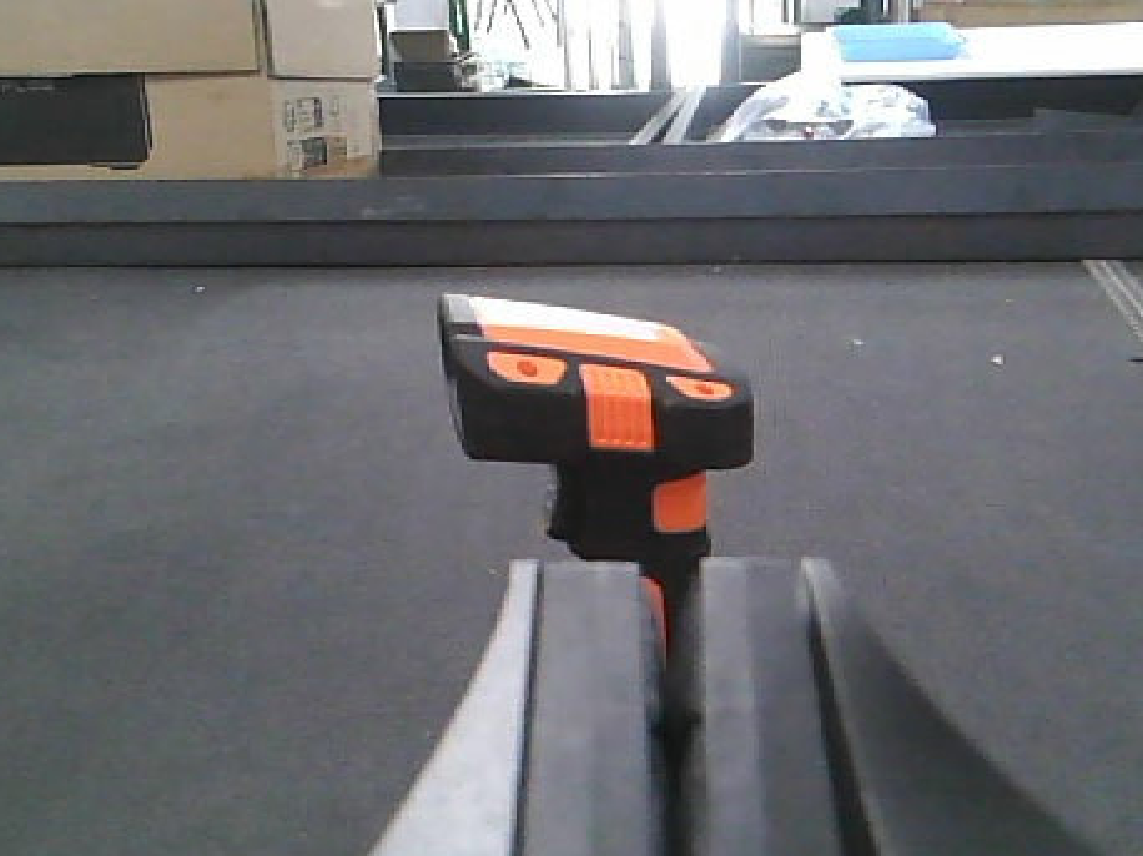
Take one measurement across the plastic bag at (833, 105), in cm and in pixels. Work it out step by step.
Real size ~ 26.4 cm
Edge pixels: (738, 108), (923, 103)
Size in the image = sqrt((923 - 738)**2 + (108 - 103)**2) = 185 px
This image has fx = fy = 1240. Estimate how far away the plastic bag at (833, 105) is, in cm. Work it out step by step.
Depth = focal length * real size / size in the image = 1240 * 26.4 / 185 = 177.0 cm
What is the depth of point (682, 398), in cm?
37.0
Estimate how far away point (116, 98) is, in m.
1.08
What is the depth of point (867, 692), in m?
0.09
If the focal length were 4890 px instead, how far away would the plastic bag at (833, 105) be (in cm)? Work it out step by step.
Depth = focal length * real size / size in the image = 4890 * 26.4 / 185 = 697.8 cm
